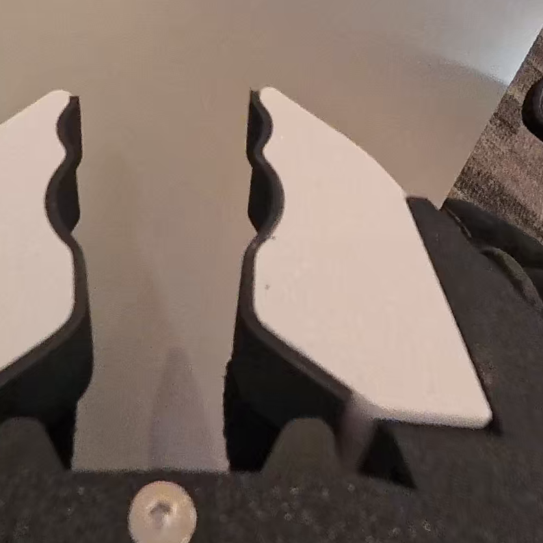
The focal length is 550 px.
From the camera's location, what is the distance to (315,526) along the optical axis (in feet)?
0.187

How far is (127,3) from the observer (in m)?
0.240

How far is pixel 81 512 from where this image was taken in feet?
0.177

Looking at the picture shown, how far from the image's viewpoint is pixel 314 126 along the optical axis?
0.109 metres

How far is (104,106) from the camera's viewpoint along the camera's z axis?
0.709 feet

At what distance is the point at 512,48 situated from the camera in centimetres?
39.0

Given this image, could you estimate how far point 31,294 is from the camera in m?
0.073
